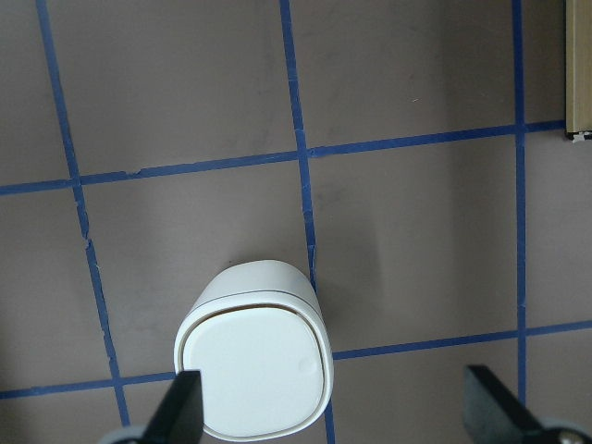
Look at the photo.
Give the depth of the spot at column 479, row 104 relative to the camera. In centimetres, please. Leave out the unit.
45.8
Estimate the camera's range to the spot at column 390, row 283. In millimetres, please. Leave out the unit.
493
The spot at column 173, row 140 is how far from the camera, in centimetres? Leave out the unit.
45.3
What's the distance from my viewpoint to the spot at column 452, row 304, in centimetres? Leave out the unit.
50.1
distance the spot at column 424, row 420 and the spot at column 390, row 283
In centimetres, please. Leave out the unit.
18.5
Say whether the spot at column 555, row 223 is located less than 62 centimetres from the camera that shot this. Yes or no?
yes
